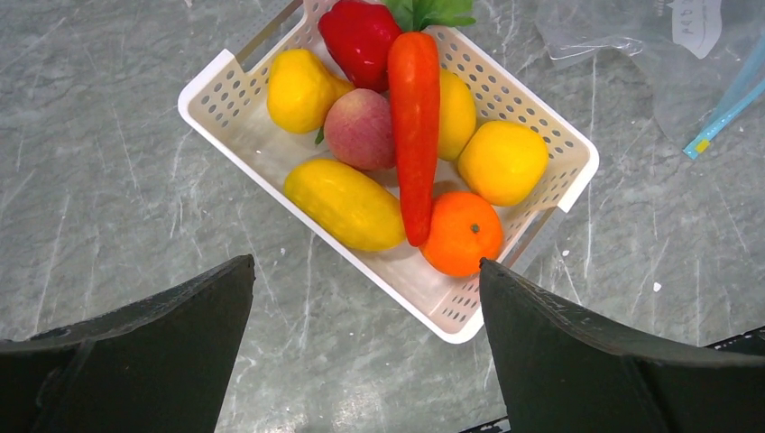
Prompt: In mm, what are the coordinates of the red pepper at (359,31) in a camera-aligned frame (x right, y down, z forward) whose origin is the gripper's fingertip point?
Response: (-13, -180, 187)

